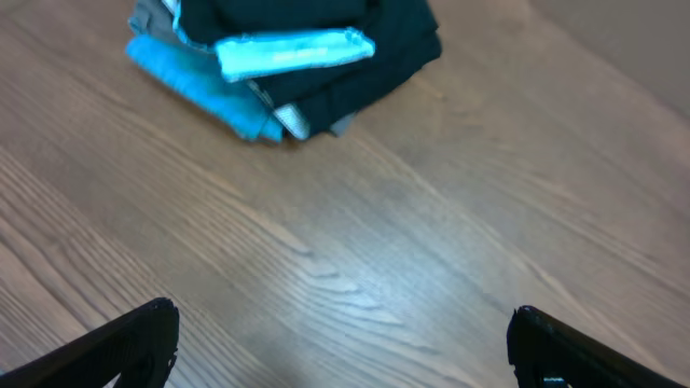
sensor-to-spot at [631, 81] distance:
559 millimetres
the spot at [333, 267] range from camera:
398 millimetres
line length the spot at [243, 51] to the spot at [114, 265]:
255 millimetres
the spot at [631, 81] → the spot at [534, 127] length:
216 millimetres
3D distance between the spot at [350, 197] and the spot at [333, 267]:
86 millimetres
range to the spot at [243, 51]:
337 millimetres
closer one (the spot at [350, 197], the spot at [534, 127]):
the spot at [350, 197]
